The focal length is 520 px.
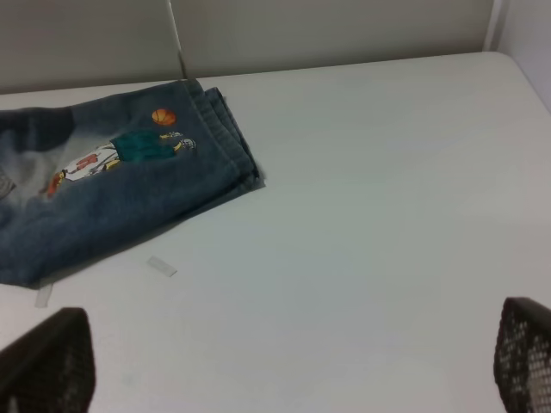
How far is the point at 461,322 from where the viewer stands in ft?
1.387

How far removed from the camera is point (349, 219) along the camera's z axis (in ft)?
1.651

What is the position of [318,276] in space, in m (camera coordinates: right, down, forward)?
(0.035, 0.061, 0.461)

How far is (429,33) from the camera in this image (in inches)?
27.21

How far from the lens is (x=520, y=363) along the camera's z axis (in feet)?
0.321

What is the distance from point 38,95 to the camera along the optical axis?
0.689 metres

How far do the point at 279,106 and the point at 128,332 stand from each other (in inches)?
12.82

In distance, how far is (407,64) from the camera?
2.219 feet

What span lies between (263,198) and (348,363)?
193 millimetres

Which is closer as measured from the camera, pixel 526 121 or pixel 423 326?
pixel 423 326

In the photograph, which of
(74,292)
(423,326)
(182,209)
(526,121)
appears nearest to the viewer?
(423,326)

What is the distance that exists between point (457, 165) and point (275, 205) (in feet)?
0.632

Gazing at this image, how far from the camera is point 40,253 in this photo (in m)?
0.476

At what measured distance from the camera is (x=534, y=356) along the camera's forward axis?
0.093 meters

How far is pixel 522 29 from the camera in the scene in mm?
636

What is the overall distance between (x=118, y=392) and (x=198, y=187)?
0.212m

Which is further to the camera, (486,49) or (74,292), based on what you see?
(486,49)

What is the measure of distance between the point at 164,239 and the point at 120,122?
0.193 meters

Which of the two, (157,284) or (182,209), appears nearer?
(157,284)

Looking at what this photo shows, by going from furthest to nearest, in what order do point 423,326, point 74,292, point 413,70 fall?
point 413,70 → point 74,292 → point 423,326

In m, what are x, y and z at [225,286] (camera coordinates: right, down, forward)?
(-0.046, 0.070, 0.460)

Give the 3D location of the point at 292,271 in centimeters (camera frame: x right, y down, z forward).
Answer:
(1.3, 5.7, 46.6)

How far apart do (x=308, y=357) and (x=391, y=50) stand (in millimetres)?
459
